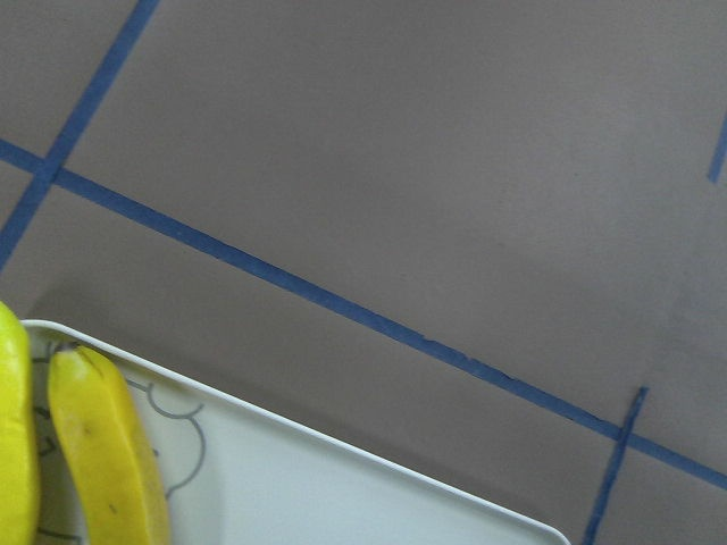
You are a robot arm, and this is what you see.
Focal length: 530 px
Input: I'd like to know which is nearer the camera: pixel (452, 386) or pixel (9, 329).
Output: Pixel (9, 329).
Input: what depth is pixel (431, 227) at
Output: Around 33.9cm.
Input: Depth to pixel (462, 382), please.
Output: Around 33.9cm.
Input: From where this photo was taken, how far away is pixel (194, 207)?
Output: Around 30.1cm.
